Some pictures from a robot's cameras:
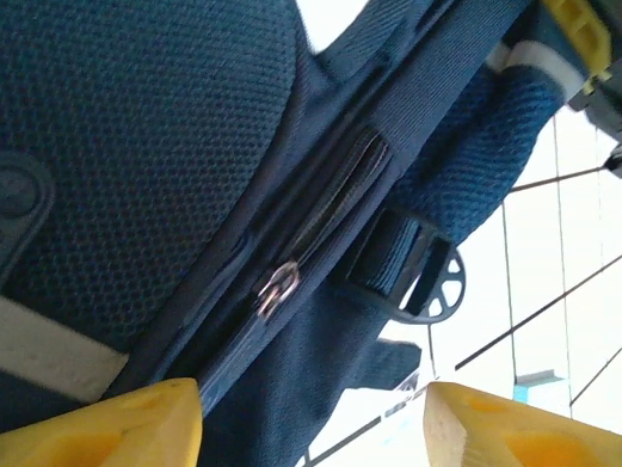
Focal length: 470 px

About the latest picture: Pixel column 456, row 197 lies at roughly 157 mm from the camera.
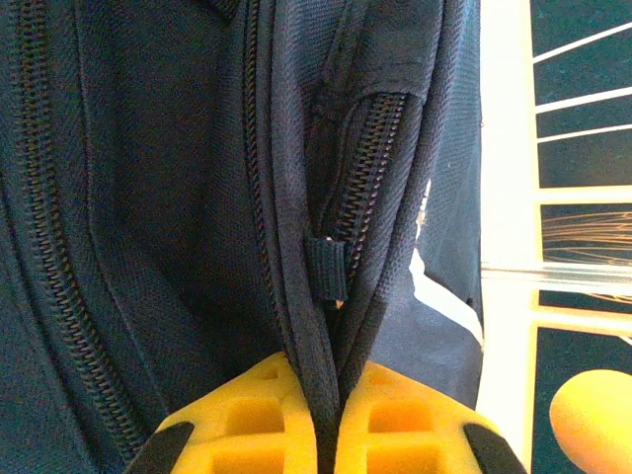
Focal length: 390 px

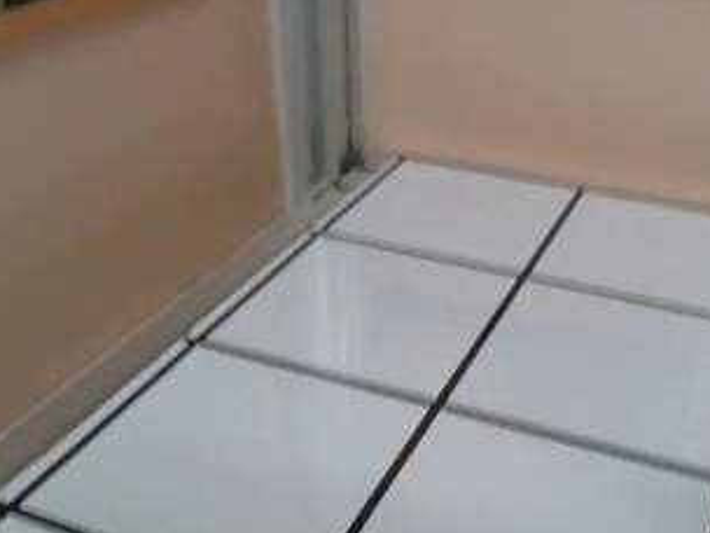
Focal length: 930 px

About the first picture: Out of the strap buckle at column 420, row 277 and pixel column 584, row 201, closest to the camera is the strap buckle at column 420, row 277.
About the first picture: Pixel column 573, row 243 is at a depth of 418 mm.
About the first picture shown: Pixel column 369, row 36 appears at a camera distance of 139 mm.
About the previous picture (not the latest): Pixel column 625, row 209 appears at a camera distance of 573 mm.
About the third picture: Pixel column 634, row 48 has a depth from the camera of 471 mm.
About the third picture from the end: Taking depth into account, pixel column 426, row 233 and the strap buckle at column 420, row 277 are 14 mm apart.
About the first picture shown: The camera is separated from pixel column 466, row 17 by 160 mm.
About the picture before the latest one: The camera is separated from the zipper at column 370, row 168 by 70 mm.
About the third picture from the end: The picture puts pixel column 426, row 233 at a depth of 149 mm.
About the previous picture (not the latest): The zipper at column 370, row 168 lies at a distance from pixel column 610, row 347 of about 839 mm.
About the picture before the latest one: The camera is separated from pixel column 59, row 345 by 84 mm.
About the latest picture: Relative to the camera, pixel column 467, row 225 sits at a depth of 442 mm.
